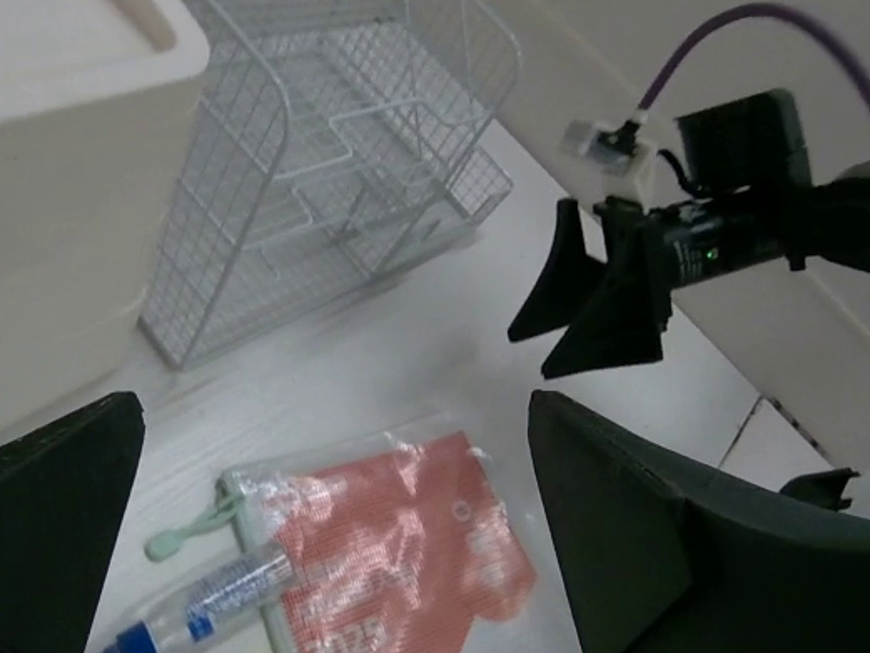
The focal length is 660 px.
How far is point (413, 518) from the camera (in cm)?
49.9
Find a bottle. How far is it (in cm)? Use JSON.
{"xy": [214, 607], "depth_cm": 38.9}
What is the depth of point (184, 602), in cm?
39.3
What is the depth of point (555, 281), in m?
0.52
